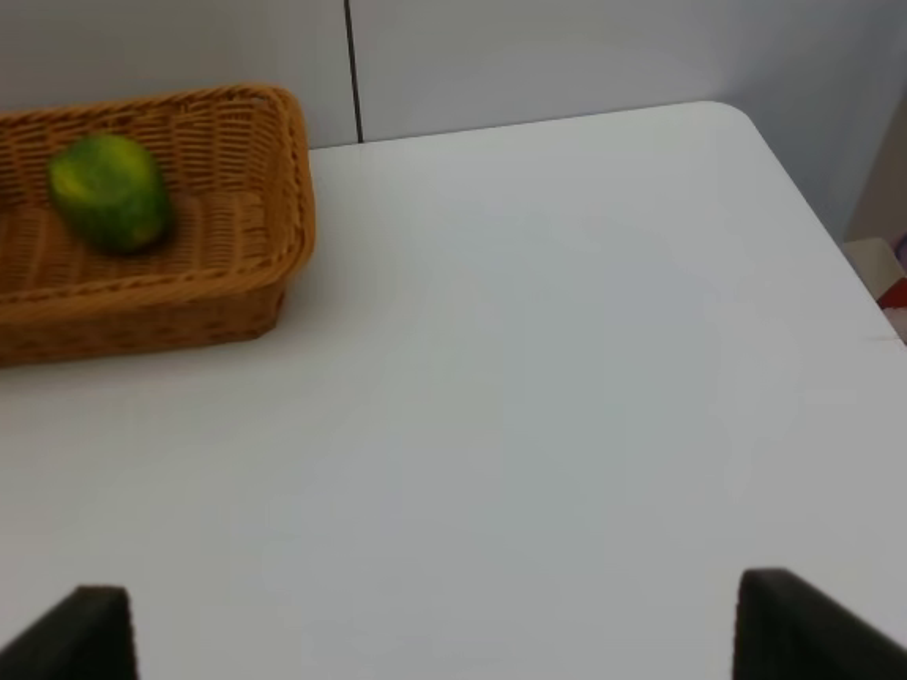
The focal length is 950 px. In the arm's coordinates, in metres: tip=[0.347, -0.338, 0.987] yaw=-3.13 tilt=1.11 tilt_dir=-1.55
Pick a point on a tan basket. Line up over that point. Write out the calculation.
Tan basket: pixel (26, 295)
Going straight down, the gripper lands: below the image
Error right in the image ≈ -0.197 m
Error up in the image ≈ 0.300 m
Image right, in the arm's axes = (cos(yaw), sin(yaw)) = (cos(-3.13), sin(-3.13)) = (-1.000, -0.012)
Image up, in the arm's axes = (-sin(yaw), cos(yaw)) = (0.012, -1.000)
Move = error right × image right + error up × image up = -0.197 × (-1.000, -0.012) + 0.300 × (0.012, -1.000) = (0.201, -0.298) m
Target = tip + move = (0.347, -0.338) + (0.201, -0.298) = (0.548, -0.636) m
Length of the move = √(0.201² + (-0.298)²) = 0.359 m
Lined up before the move (within 0.02 m)? 0.359 ≥ 0.02, so no
